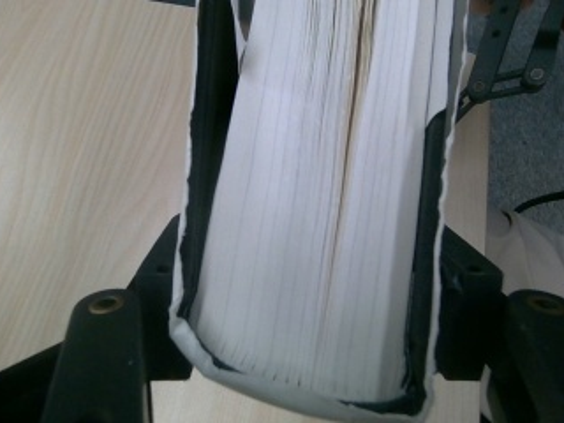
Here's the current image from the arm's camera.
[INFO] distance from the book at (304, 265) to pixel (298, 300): 7 millimetres.
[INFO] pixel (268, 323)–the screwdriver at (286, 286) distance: Not in the image.
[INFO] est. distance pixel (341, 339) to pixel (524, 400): 30 millimetres.
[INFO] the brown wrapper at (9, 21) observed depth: Not found.
